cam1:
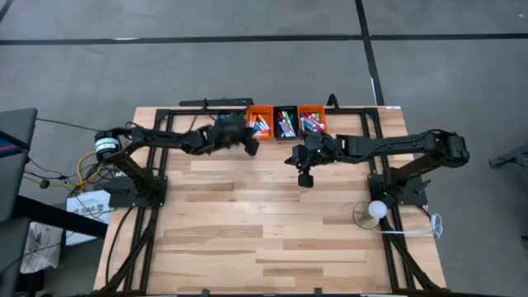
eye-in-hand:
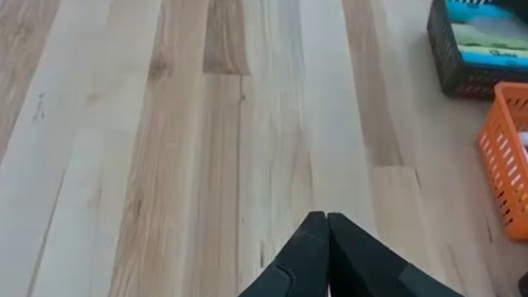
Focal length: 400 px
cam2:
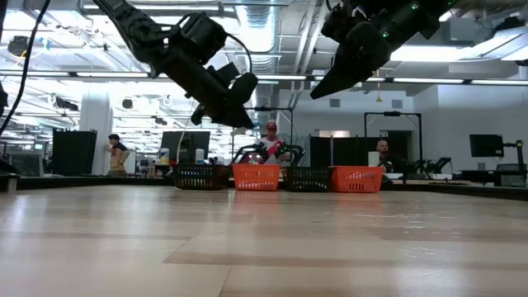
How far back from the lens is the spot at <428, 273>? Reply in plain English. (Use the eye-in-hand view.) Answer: Along the camera's viewing axis, the spot at <428, 273> is 10.4 inches out.
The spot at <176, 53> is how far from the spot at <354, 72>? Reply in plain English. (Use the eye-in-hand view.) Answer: The spot at <354, 72> and the spot at <176, 53> are 6.1 inches apart.
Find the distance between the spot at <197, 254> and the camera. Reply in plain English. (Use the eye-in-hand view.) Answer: From the look of it, the spot at <197, 254> is 10.3 inches from the camera.
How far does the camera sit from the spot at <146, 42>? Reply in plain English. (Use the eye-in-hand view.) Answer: The range from the camera to the spot at <146, 42> is 13.9 inches.
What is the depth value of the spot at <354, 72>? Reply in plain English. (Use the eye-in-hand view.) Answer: The spot at <354, 72> has a depth from the camera of 13.9 inches.
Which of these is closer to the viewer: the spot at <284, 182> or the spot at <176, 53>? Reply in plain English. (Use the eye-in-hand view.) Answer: Out of the spot at <284, 182> and the spot at <176, 53>, closest to the camera is the spot at <284, 182>.
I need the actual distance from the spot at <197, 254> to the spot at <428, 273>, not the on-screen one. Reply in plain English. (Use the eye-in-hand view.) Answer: A string stretched from the spot at <197, 254> to the spot at <428, 273> would measure 6.0 inches.
